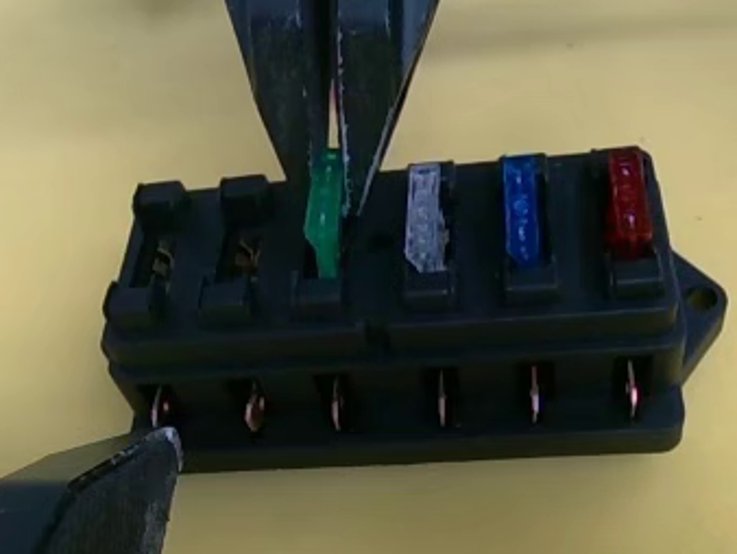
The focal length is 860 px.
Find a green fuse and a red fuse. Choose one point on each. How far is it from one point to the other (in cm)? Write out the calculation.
Green fuse: pixel (325, 197), depth ≈ 13.2 cm
Red fuse: pixel (631, 217), depth ≈ 13.1 cm
Gap across the image ≈ 4.7 cm
Depth gap = 13.2 − 13.1 = 0.1 cm
Straight-line distance = √(gap across the image² + depth gap²) = √(4.7² + 0.1²) = 4.7 cm
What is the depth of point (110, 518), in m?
0.081
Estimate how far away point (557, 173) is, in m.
0.144
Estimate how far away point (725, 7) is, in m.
0.200
